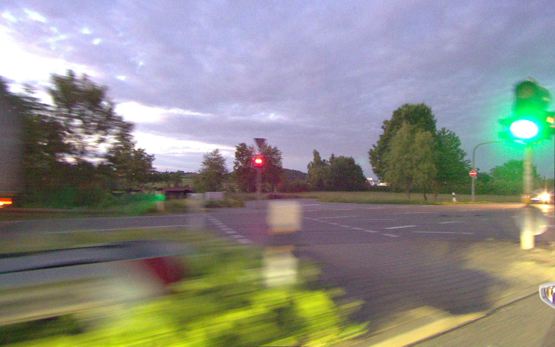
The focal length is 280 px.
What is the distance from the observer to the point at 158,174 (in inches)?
2486

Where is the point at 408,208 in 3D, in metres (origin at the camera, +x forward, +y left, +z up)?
(18.61, -8.42, -2.10)

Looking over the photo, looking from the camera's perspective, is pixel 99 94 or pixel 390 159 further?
pixel 390 159

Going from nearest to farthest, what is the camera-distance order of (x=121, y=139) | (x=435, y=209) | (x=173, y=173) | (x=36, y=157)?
1. (x=36, y=157)
2. (x=121, y=139)
3. (x=435, y=209)
4. (x=173, y=173)

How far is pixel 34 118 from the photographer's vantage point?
31.7 feet

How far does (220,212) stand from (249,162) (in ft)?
213

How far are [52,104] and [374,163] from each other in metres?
34.1

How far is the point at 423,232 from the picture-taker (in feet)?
28.0

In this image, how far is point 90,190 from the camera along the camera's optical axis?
15012 millimetres

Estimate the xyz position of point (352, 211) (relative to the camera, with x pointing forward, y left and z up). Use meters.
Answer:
(16.00, -4.11, -1.96)

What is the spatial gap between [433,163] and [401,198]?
898cm

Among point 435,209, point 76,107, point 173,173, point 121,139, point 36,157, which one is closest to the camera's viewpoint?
point 36,157

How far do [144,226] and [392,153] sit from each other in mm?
32044

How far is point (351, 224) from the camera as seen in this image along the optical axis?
10.3 m

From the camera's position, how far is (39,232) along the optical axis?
8008mm

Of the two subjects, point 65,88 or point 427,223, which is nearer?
point 427,223

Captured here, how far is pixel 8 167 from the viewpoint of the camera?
311 inches

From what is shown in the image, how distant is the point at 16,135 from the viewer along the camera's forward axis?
814 centimetres

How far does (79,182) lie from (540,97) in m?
18.5

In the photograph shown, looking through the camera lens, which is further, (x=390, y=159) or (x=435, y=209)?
(x=390, y=159)

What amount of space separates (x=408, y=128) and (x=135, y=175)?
177 ft

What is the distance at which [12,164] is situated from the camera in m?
7.90

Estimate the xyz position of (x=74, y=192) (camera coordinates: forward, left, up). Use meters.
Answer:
(14.71, 10.60, -0.81)
